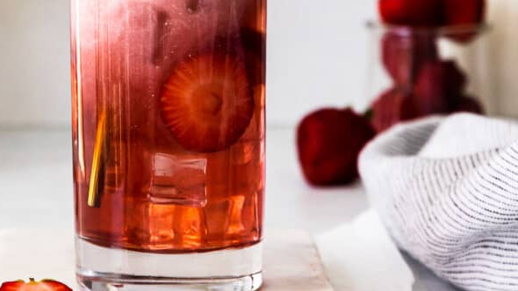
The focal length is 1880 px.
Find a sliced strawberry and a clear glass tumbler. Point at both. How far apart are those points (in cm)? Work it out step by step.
Sliced strawberry: at (207, 102), depth ≈ 63.9 cm
Clear glass tumbler: at (168, 79), depth ≈ 63.7 cm
Gap across the image ≈ 1.5 cm
Depth gap = 63.9 - 63.7 = 0.2 cm
Total distance = √(gap across the image² + depth gap²) = √(1.5² + 0.2²) = 1.5 cm
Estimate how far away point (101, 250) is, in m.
0.647
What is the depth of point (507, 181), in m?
0.646
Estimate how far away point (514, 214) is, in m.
0.646
